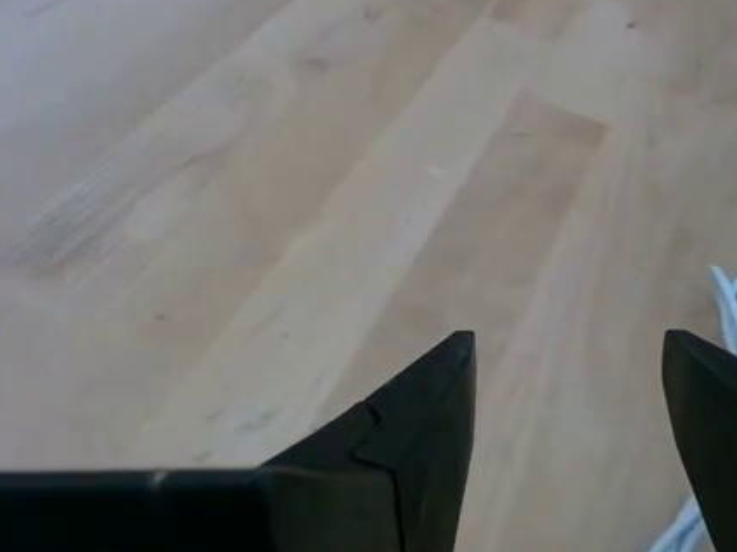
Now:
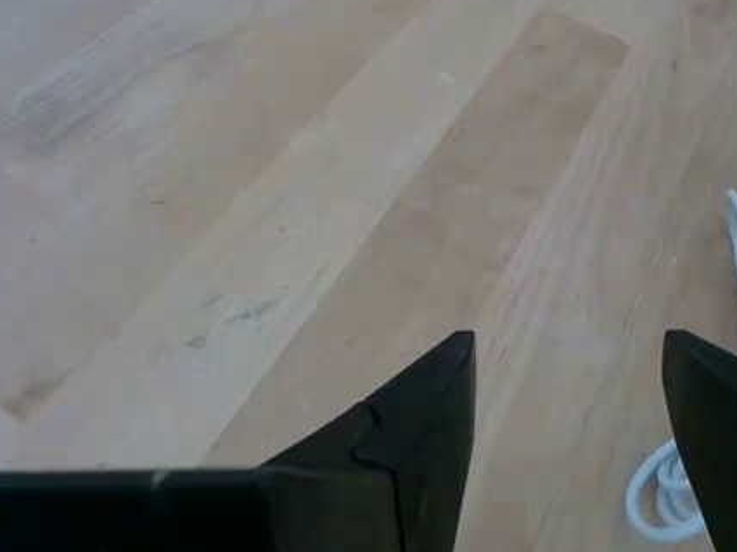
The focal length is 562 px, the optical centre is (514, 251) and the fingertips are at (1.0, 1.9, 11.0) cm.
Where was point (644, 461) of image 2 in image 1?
[651, 548]
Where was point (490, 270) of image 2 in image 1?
[486, 360]
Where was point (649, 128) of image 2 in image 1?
[632, 208]
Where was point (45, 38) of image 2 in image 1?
[51, 164]
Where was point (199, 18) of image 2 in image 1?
[197, 131]
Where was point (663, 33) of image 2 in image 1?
[638, 112]
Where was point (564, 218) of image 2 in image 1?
[556, 304]
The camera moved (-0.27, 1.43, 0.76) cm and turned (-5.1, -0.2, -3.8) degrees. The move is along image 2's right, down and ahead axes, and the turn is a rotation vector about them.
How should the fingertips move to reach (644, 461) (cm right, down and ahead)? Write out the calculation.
Same point in image 1: (651, 548)
Lens distortion: small
With the camera's turn undone = (651, 548) rotated by (5.1, 0.2, 3.8) degrees = (630, 495)
Shift in y = 495 - 461 = 34 px
Pixels from centre = 495 - 251 = 244 px
Depth = (focal length * move down - pixels from centre * move ahead) / shift = (562 * 1.43 - 244 * 0.76) / 34 = (803.66 - 185.44) / 34 = 618.22 / 34 = 18.2 cm
Right of the camera = (x - centre x) * depth / focal length = (644 - 514) * 18.2 / 562 = 4.2 cm
Down from the camera = (y - centre y) * depth / focal length = (461 - 251) * 18.2 / 562 = 6.8 cm
From the fingertips = (right, down, depth) - fingertips = (4.2, 6.8, 18.2) - (1.0, 1.9, 11.0) = (3.2, 4.9, 7.2) cm
Would the fingertips close on that exact spot? no
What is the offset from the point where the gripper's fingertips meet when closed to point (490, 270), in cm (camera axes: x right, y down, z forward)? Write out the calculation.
Same point in image 1: (486, 360)
Lens distortion: small
With the camera's turn undone = (486, 360) rotated by (5.1, 0.2, 3.8) degrees = (483, 307)
Shift in y = 307 - 270 = 37 px
Pixels from centre = 307 - 251 = 56 px
Depth = (focal length * move down - pixels from centre * move ahead) / shift = (562 * 1.43 - 56 * 0.76) / 37 = (803.66 - 42.56) / 37 = 761.1 / 37 = 20.6 cm
Right of the camera = (x - centre x) * depth / focal length = (490 - 514) * 20.6 / 562 = -0.9 cm
Down from the camera = (y - centre y) * depth / focal length = (270 - 251) * 20.6 / 562 = 0.7 cm
From the fingertips = (right, down, depth) - fingertips = (-0.9, 0.7, 20.6) - (1.0, 1.9, 11.0) = (-1.9, -1.2, 9.6) cm
Would the fingertips close on that exact spot? no
